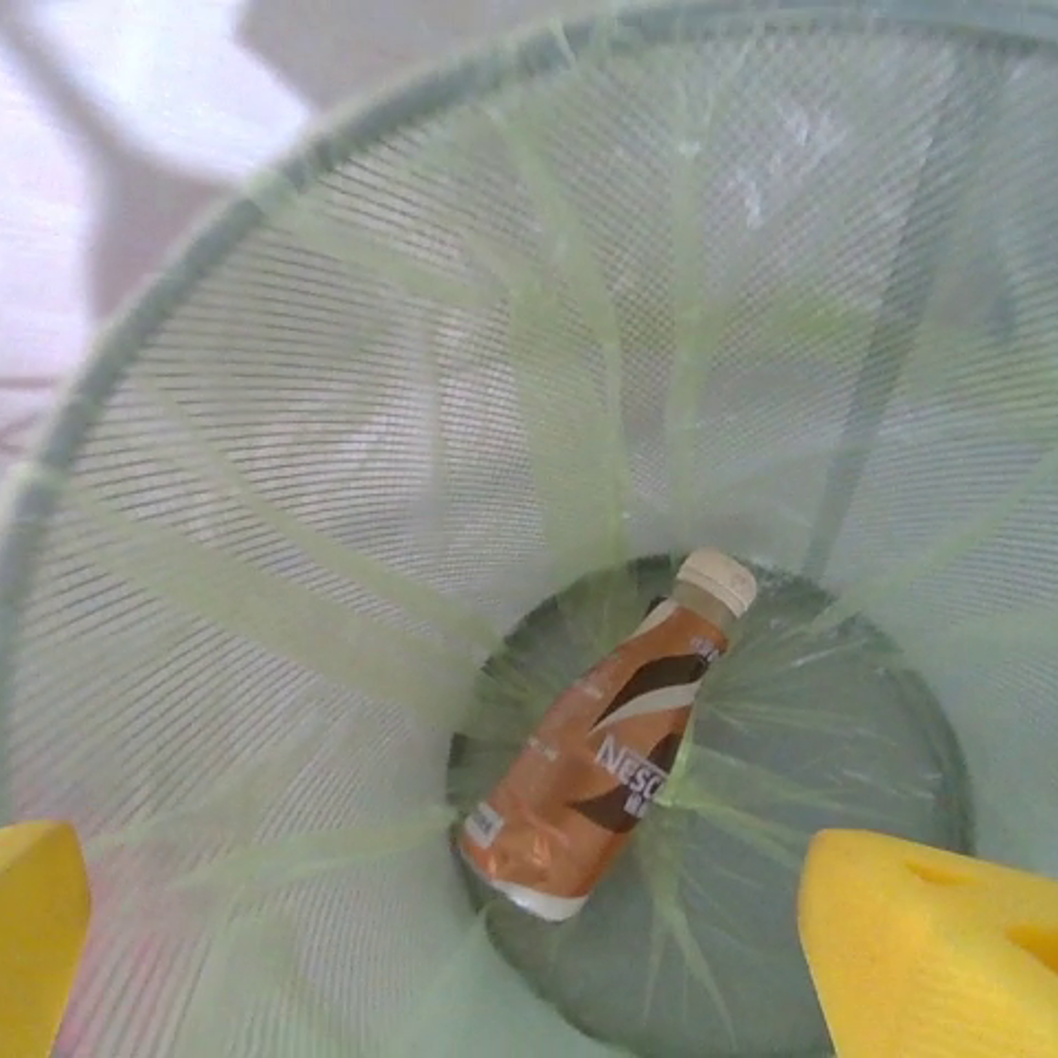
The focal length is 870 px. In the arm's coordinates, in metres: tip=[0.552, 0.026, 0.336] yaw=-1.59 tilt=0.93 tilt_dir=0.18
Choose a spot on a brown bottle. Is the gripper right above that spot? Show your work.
Brown bottle: pixel (616, 739)
Spot straight below the gripper: (644, 953)
Gap right in the image ≈ 0.001 m
Gap up in the image ≈ 0.074 m
Image right, in the arm's axes = (cos(yaw), sin(yaw)) = (cos(-1.59), sin(-1.59)) = (-0.019, -1.000)
Image up, in the arm's axes = (-sin(yaw), cos(yaw)) = (1.000, -0.019)
Move = gap right * image right + gap up * image up = 0.001 * (-0.019, -1.000) + 0.074 * (1.000, -0.019) = (0.074, -0.002) m
Target = tip + move = (0.552, 0.026) + (0.074, -0.002) = (0.626, 0.024) m
Distance to move = sqrt(0.074^2 + (-0.002)^2) = 0.074 m
Lined up (within 0.02 m)? 0.074 >= 0.02, so no
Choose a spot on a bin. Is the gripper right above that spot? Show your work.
Bin: pixel (307, 508)
Spot straight below the gripper: (644, 953)
Gap right in the image ≈ -0.071 m
Gap up in the image ≈ 0.113 m
Image right, in the arm's axes = (cos(yaw), sin(yaw)) = (cos(-1.59), sin(-1.59)) = (-0.019, -1.000)
Image up, in the arm's axes = (-sin(yaw), cos(yaw)) = (1.000, -0.019)
Move = gap right * image right + gap up * image up = -0.071 * (-0.019, -1.000) + 0.113 * (1.000, -0.019) = (0.114, 0.069) m
Target = tip + move = (0.552, 0.026) + (0.114, 0.069) = (0.666, 0.095) m
Distance to move = sqrt(0.114^2 + 0.069^2) = 0.133 m
Lined up (within 0.02 m)? 0.133 >= 0.02, so no
